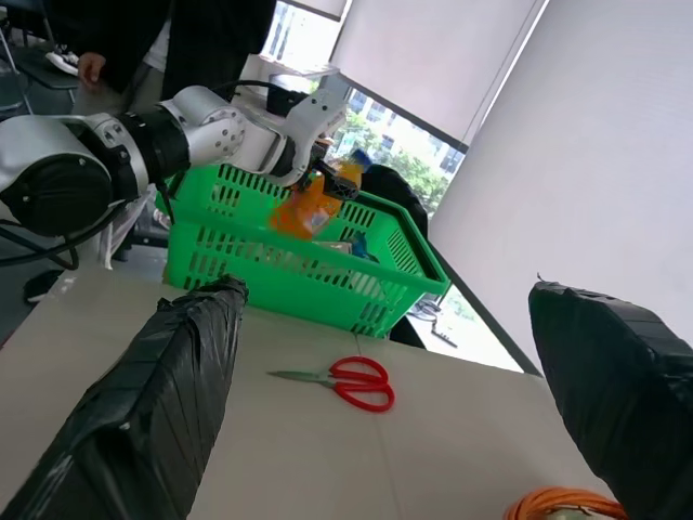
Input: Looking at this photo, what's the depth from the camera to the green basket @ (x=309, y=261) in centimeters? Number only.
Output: 54.7
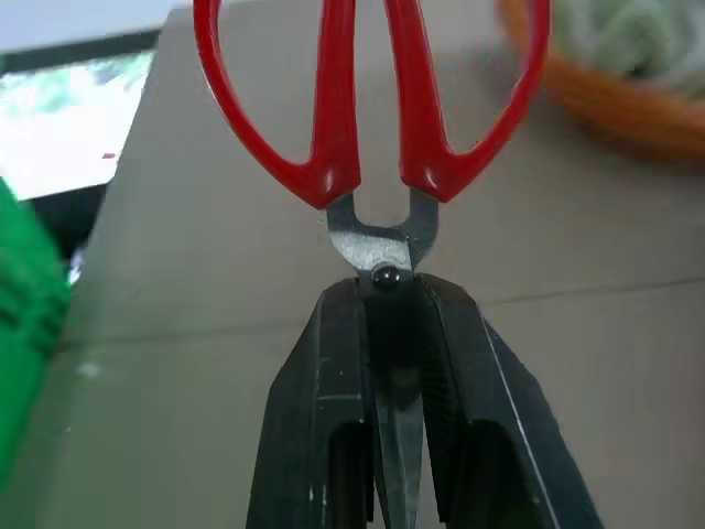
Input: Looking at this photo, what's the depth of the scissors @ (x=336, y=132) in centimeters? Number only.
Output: 8.9
